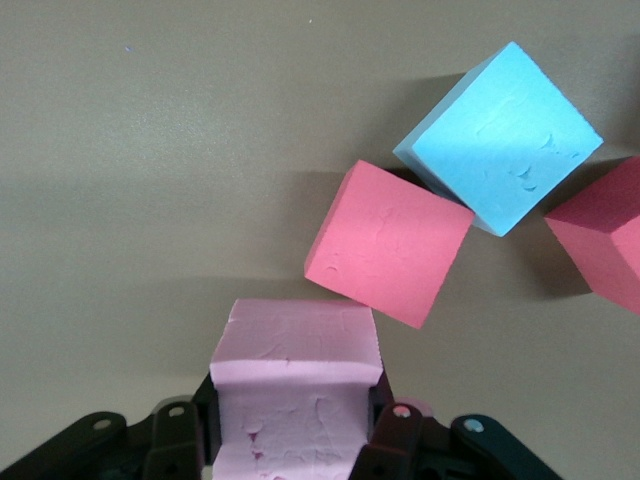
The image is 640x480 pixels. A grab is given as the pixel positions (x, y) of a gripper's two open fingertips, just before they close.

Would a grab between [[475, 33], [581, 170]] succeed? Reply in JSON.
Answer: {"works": false, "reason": "off_balance"}

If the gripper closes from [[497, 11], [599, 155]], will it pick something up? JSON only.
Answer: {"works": false, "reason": "slips"}

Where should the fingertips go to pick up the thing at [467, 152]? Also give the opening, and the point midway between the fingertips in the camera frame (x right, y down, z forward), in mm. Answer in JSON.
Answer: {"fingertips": [[358, 133], [482, 245]], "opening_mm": 90, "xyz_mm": [52, -28, 204]}

